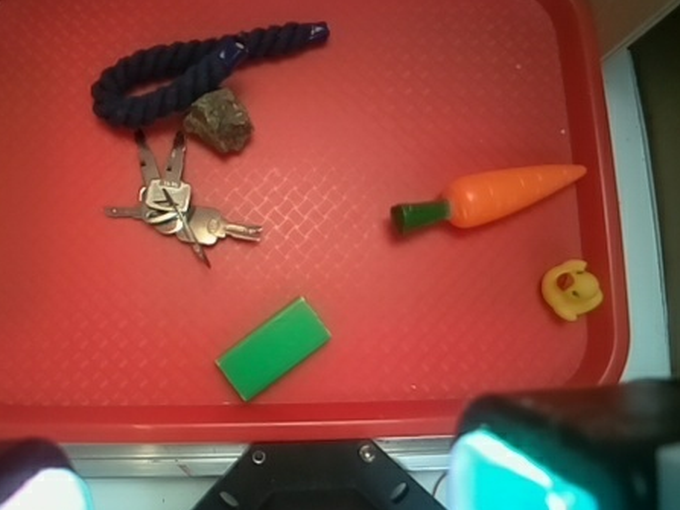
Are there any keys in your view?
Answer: Yes, a bunch of keys.
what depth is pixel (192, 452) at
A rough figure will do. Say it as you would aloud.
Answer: twenty-seven centimetres
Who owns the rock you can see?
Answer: I can't tell who owns it.
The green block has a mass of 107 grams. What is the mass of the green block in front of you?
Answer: 107 grams.
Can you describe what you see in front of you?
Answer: I see a red tray with a textured surface holding several small objects: a dark rope, a rock, a bunch of keys, a green block, a toy carrot and a small yellow rubber duck. Parts of what looks like my gripper are visible along the bottom edge, with bright cyan reflections.
